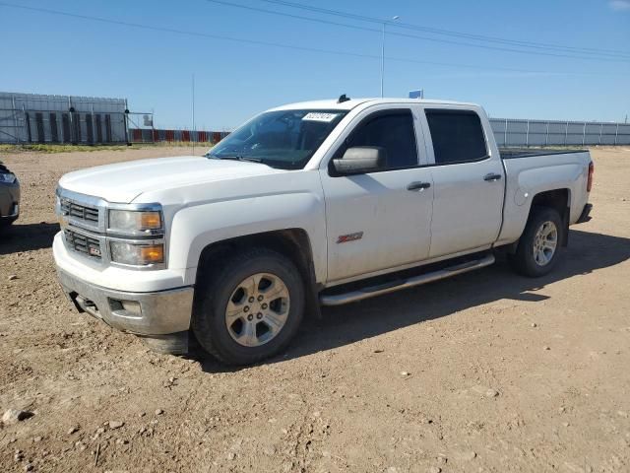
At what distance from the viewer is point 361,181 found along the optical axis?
14.5 ft

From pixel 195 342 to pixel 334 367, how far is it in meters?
1.12

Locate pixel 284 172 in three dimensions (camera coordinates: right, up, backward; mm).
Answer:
(-225, 475, -4070)

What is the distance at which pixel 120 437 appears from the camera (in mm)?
3078

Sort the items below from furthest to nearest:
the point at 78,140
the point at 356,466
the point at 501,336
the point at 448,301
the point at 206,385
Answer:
the point at 78,140 → the point at 448,301 → the point at 501,336 → the point at 206,385 → the point at 356,466

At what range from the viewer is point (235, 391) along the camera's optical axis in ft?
11.9

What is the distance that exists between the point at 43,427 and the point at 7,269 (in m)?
3.81

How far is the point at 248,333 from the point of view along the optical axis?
3.98 m

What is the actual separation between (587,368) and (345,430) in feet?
6.67

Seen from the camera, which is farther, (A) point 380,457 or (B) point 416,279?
(B) point 416,279

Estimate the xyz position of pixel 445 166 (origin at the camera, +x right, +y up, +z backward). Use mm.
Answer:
(1223, 660, -5098)

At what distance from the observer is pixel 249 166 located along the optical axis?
4262 mm

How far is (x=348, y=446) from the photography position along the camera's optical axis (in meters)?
3.00

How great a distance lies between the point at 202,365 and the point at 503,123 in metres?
42.6

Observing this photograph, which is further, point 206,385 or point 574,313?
point 574,313

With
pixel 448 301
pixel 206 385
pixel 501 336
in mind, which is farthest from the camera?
pixel 448 301

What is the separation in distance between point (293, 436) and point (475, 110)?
13.2ft

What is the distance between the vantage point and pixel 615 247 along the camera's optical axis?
26.4ft

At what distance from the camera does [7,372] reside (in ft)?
12.5

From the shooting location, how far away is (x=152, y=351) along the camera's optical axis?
4.07 meters

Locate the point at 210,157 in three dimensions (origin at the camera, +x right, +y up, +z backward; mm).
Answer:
(-975, 737, -5059)

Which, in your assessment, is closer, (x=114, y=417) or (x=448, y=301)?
(x=114, y=417)

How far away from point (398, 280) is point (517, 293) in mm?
1671
